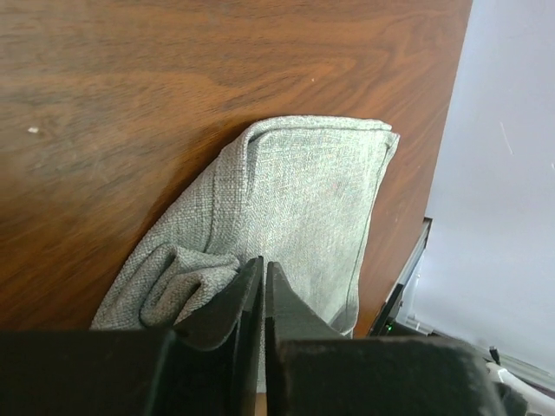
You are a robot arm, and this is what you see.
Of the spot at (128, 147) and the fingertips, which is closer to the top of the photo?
The spot at (128, 147) is closer to the top edge than the fingertips.
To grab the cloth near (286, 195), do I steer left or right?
That's right.
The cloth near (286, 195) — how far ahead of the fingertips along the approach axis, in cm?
Close to 3.6 cm.
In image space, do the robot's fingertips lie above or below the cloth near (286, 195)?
The robot's fingertips appear below the cloth near (286, 195) in the photo.
